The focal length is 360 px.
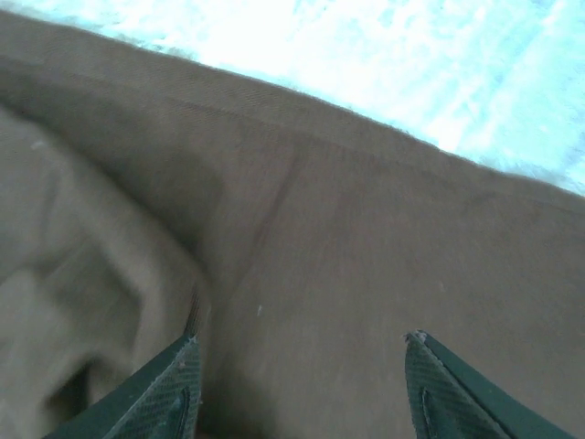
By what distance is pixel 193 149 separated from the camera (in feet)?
0.626

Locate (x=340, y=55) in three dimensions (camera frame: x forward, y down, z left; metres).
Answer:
(0.180, -0.083, -0.022)

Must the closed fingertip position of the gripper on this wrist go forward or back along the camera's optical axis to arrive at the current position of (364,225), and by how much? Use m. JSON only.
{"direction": "forward", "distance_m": 0.090}

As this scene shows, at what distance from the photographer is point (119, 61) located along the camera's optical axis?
7.51 inches

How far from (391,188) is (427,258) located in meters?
0.040

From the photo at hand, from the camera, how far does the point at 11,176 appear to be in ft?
0.643

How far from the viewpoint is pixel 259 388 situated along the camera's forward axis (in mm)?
197

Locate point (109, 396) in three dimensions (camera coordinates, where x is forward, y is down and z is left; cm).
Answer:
(6.2, 3.1, 3.3)

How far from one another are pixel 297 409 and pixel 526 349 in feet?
0.404

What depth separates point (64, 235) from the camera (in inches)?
7.49

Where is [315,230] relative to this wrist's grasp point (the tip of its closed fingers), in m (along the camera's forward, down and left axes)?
(0.092, -0.029, -0.008)

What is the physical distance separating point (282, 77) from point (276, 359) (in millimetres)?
149

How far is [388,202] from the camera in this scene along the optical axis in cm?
18.3

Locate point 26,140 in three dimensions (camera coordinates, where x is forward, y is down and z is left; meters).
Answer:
(0.191, -0.043, 0.145)

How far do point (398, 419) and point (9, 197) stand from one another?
245 mm

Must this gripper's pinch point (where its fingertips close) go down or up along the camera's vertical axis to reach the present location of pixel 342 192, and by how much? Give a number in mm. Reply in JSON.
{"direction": "up", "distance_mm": 49}

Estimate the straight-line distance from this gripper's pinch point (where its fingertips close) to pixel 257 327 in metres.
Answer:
0.105

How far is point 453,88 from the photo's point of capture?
175 millimetres

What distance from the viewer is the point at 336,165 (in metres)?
0.184

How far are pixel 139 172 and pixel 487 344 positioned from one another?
8.04 inches

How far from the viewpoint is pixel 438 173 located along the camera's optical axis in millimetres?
179

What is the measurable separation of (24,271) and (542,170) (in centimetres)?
26.9
